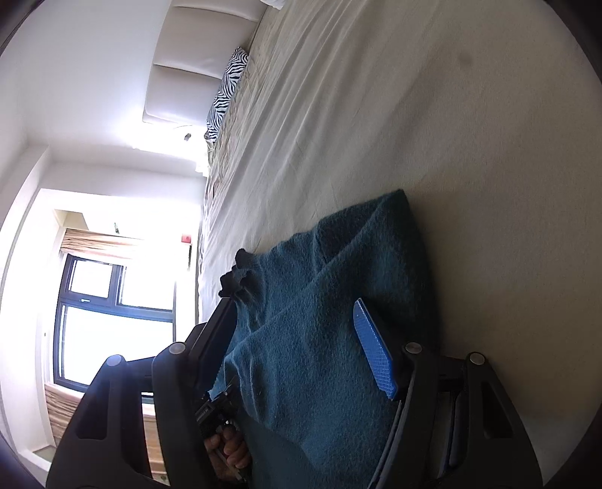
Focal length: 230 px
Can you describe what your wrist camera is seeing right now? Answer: A black gripper is reaching for a dark teal piece of fabric on a bed with a pale sheet, with a zebra-striped pillow, a padded headboard and a bright window in the background, all seen sideways.
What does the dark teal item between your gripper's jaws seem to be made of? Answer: Soft, fuzzy fabric
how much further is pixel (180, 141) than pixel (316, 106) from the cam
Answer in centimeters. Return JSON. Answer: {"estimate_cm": 152.9}
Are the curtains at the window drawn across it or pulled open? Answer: Pulled open
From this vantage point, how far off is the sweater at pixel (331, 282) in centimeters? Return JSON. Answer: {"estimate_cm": 14.8}
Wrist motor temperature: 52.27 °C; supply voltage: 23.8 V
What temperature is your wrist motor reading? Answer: My wrist motor is reading 52.27 °C.
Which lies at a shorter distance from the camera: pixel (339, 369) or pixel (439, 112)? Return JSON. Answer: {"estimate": "pixel (439, 112)"}
